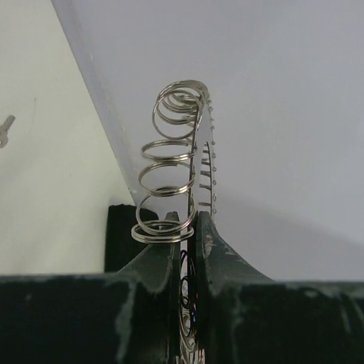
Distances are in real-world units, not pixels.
I'd like to know the distance between the spot at <166, 73> and the spot at <338, 177>.
41.5 cm
From this vantage point, how far off is the spot at <28, 67>?
44.6 cm
Which lies at a shorter distance from the camera: the spot at <282, 269> or the spot at <58, 61>?
The spot at <58, 61>
How much distance separates the camera from the spot at <363, 314>?
3.0 cm
Which of the spot at <166, 73> and the spot at <119, 152> is at the front, depth-wise?
The spot at <166, 73>
